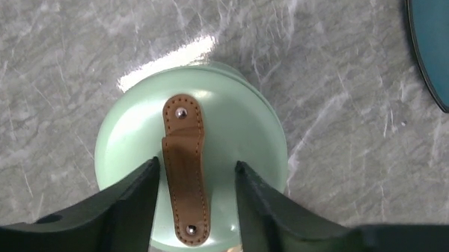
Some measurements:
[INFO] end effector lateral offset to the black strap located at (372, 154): no black strap in this image
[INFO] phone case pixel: can't see any phone case
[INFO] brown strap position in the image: (185, 167)
